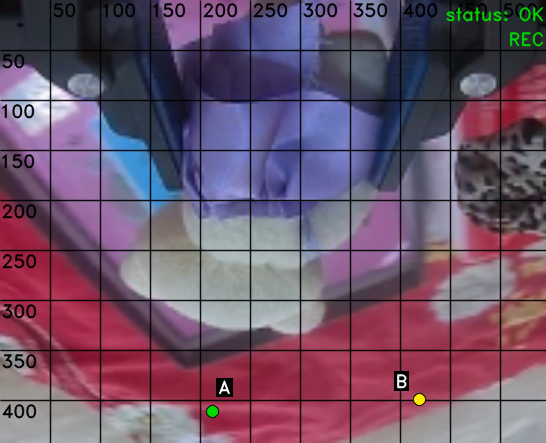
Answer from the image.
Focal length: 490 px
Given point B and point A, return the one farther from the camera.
point B

